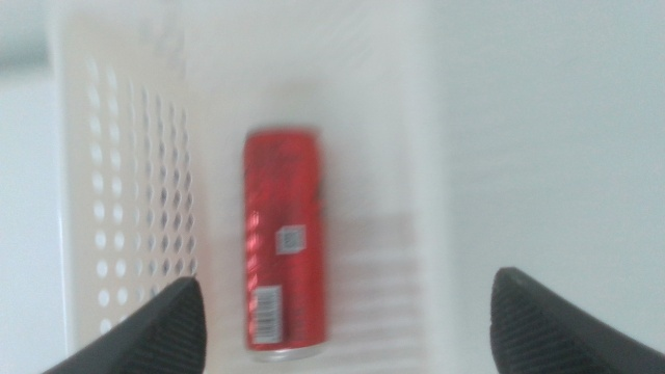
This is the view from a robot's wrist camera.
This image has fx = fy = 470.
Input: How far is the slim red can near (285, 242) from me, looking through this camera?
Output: about 269 millimetres
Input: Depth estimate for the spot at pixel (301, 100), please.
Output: about 345 millimetres
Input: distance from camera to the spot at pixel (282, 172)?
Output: about 273 millimetres
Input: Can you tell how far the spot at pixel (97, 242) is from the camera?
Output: about 248 millimetres
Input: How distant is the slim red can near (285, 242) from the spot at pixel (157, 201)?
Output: about 92 millimetres
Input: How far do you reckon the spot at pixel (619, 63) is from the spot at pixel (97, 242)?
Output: about 361 millimetres
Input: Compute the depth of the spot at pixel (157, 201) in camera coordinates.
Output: about 298 millimetres
